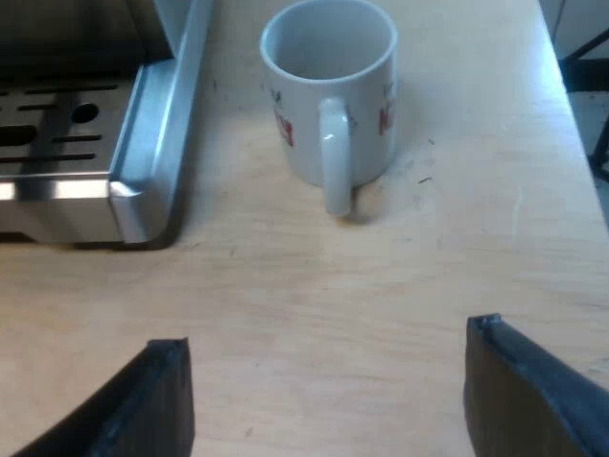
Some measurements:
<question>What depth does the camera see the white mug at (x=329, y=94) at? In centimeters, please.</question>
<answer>I'd estimate 34 centimeters.</answer>
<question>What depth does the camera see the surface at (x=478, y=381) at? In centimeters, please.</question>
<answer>I'd estimate 11 centimeters.</answer>
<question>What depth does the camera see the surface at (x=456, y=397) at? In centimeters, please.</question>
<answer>I'd estimate 32 centimeters.</answer>
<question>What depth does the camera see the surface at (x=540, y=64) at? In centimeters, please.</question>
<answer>I'd estimate 47 centimeters.</answer>
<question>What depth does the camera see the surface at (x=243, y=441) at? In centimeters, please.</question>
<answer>I'd estimate 31 centimeters.</answer>
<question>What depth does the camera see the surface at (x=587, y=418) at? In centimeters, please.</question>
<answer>I'd estimate 8 centimeters.</answer>
